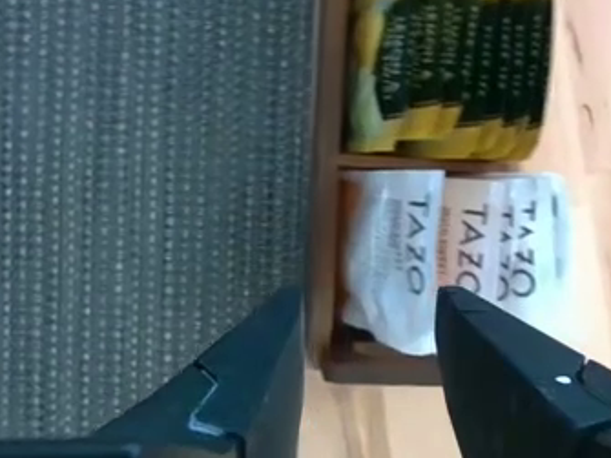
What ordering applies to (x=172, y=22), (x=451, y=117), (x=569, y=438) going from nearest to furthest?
(x=569, y=438)
(x=451, y=117)
(x=172, y=22)

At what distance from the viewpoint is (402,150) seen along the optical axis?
0.720ft

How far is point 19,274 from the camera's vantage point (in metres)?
0.272

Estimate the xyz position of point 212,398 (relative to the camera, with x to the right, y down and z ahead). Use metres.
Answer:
(-0.010, 0.019, 0.066)

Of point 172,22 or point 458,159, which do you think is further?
point 172,22

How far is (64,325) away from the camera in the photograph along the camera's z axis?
0.903ft

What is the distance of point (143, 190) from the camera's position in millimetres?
273

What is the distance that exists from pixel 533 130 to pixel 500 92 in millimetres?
18

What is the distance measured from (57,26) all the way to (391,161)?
0.162m

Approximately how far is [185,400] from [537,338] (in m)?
0.049

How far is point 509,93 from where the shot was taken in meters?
0.203

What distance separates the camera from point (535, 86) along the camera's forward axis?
0.664ft

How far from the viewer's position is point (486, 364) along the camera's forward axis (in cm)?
8.3

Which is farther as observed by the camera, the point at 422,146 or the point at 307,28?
the point at 307,28

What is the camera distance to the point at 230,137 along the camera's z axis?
27.3cm

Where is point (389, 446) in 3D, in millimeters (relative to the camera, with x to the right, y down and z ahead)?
(41, 106, 290)

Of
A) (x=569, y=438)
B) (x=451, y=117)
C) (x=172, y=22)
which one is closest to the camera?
(x=569, y=438)

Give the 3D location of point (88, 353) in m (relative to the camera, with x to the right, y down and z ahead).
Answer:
(-0.099, 0.057, 0.277)

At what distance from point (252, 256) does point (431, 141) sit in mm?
106

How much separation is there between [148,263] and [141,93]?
0.252 feet

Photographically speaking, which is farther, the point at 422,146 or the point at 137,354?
the point at 137,354

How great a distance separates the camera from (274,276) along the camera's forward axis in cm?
28.0

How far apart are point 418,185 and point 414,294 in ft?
0.126
